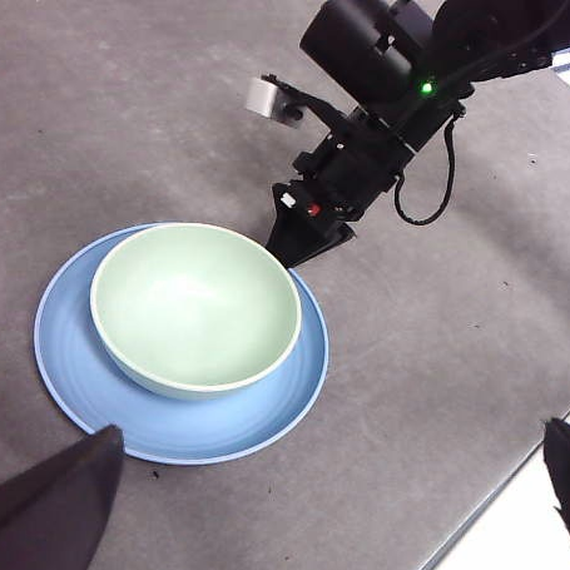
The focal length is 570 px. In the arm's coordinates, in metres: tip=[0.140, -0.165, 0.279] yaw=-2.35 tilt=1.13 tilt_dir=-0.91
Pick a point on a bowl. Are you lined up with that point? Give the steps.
Bowl: pixel (197, 310)
Going straight down, the gripper lands: below the picture
Error right in the picture ≈ -0.049 m
Error up in the picture ≈ 0.232 m
Picture right, in the arm's axes = (cos(yaw), sin(yaw)) = (cos(-2.35), sin(-2.35)) = (-0.703, -0.711)
Picture up, in the arm's axes = (-sin(yaw), cos(yaw)) = (0.711, -0.703)
Move = error right * picture right + error up * picture up = -0.049 * (-0.703, -0.711) + 0.232 * (0.711, -0.703) = (0.199, -0.128) m
Goal = tip + move = (0.140, -0.165) + (0.199, -0.128) = (0.339, -0.293) m
Length of the move = sqrt(0.199^2 + (-0.128)^2) = 0.237 m
Lined up (within 0.02 m)? 0.237 >= 0.02, so no
